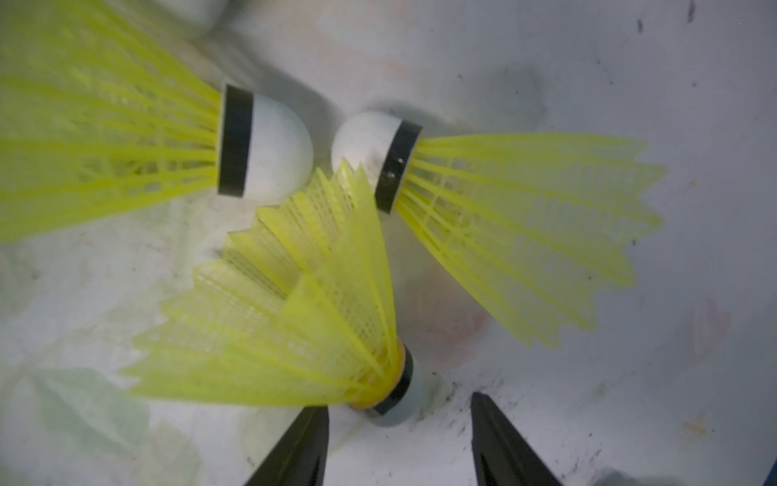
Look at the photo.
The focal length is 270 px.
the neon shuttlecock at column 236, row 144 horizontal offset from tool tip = left by 40 mm
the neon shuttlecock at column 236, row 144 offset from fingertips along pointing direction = 10 mm
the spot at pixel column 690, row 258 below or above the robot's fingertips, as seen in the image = above
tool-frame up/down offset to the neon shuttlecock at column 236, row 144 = up by 79 mm
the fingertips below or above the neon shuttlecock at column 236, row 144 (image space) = below
